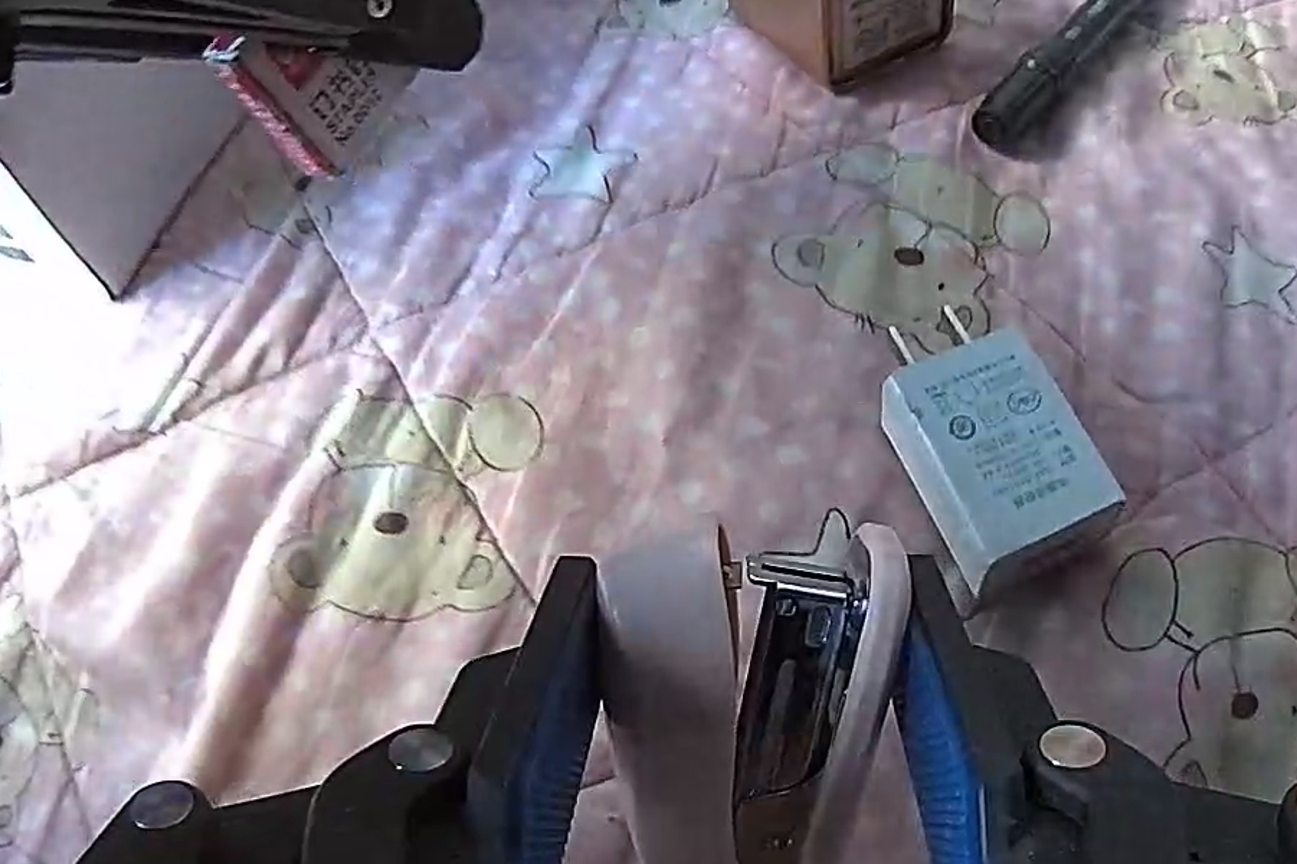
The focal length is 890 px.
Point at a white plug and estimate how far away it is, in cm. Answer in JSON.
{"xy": [1002, 464], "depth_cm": 15.2}
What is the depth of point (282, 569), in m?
0.170
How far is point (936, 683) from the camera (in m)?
0.091
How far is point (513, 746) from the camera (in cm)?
7.8
